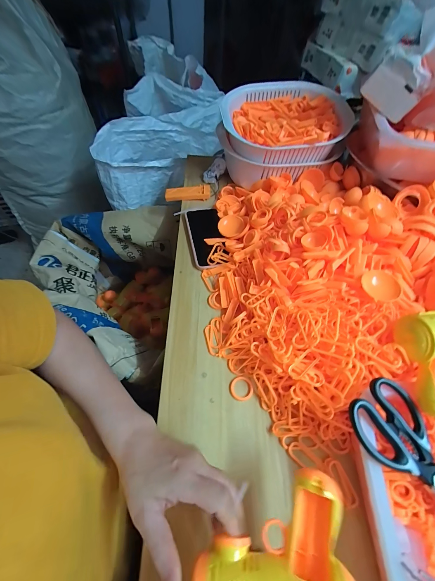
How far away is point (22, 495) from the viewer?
18.1 cm

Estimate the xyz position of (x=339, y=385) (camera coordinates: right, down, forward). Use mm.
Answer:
(163, 127, 321)

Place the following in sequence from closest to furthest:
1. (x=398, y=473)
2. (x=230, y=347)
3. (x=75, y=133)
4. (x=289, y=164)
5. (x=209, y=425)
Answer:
1. (x=398, y=473)
2. (x=209, y=425)
3. (x=230, y=347)
4. (x=289, y=164)
5. (x=75, y=133)

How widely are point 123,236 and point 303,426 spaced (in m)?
0.613

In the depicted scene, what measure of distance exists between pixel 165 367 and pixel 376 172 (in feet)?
1.870

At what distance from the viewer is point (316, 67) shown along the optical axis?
1004 mm

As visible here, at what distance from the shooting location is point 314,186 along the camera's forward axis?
565mm

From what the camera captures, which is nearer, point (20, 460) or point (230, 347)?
point (20, 460)

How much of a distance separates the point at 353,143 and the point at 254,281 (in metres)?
0.458

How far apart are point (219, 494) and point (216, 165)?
65.4 centimetres

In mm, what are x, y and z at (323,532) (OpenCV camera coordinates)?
(100, 228, 228)

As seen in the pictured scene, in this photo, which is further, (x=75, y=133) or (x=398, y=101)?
(x=75, y=133)

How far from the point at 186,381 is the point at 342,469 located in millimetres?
245

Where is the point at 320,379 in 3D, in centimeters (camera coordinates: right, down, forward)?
(13.7, 11.8, 32.0)

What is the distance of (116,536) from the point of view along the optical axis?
0.292 metres

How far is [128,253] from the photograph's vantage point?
734mm

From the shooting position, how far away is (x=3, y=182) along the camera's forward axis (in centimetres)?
98.4

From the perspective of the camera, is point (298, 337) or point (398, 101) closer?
point (298, 337)

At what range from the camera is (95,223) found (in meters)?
0.676

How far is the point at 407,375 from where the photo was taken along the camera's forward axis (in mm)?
305

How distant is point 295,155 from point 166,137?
543 mm

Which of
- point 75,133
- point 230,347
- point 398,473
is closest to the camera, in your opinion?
point 398,473

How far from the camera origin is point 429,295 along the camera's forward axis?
0.378 metres
